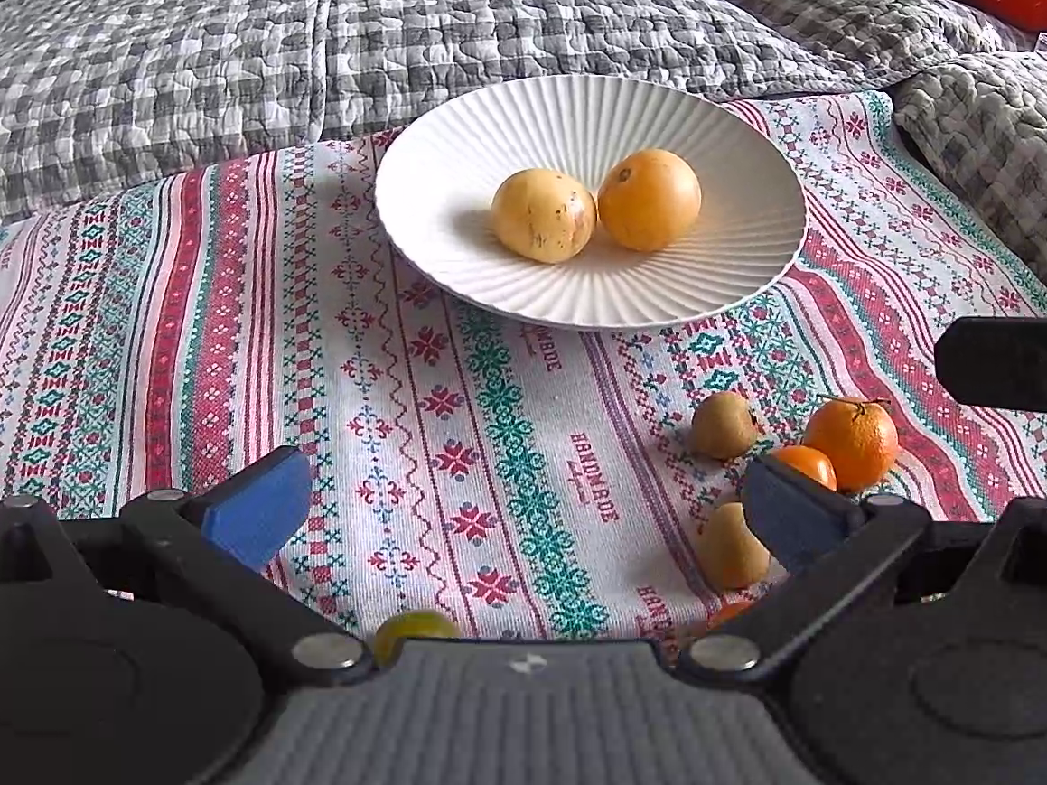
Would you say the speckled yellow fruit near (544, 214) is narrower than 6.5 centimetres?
yes
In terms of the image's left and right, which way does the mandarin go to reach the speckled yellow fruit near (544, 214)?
left
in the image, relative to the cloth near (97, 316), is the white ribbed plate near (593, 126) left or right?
right
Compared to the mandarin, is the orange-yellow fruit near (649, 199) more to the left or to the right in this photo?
left
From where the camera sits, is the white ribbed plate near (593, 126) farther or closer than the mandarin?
farther
